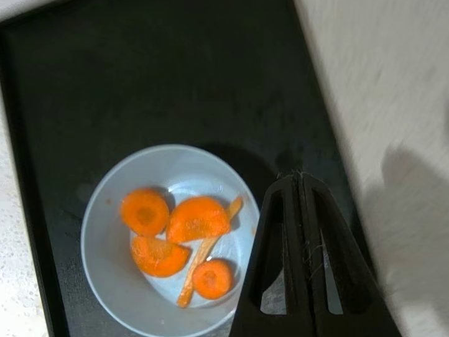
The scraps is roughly 3.0 cm across.
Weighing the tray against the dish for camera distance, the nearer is the dish.
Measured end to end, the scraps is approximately 4.3 cm.
